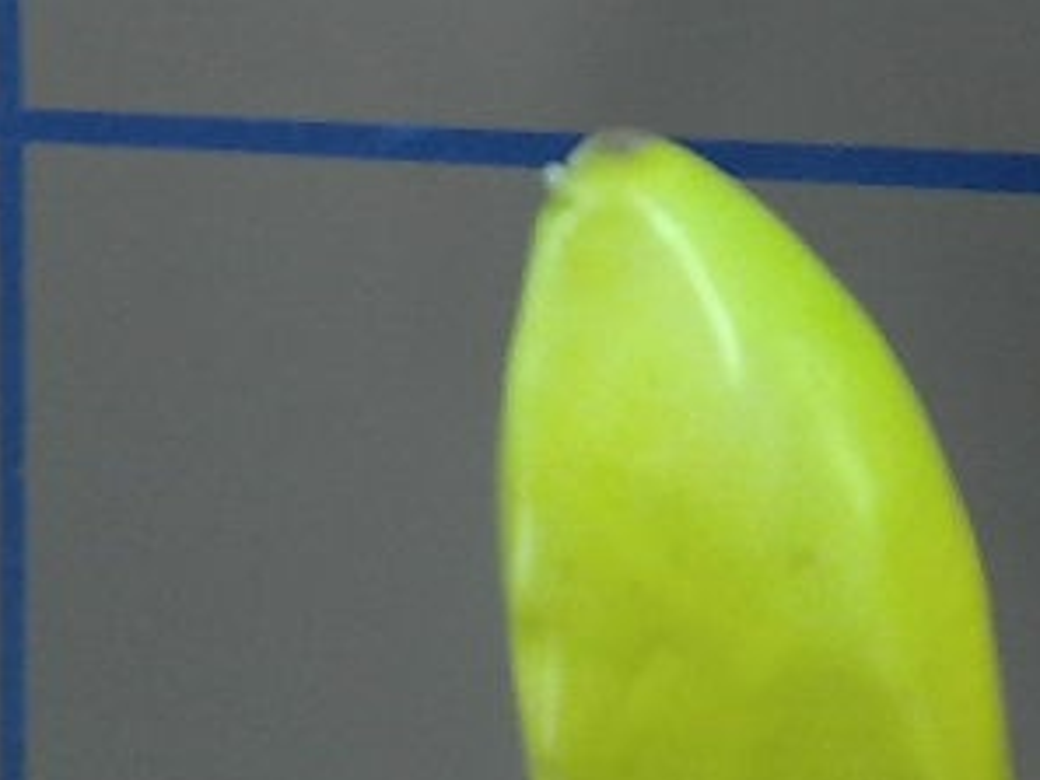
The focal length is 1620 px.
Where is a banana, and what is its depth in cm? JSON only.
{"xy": [754, 676], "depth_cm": 13.5}
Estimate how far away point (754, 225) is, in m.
0.159
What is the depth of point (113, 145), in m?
0.461
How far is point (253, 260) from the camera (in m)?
0.451
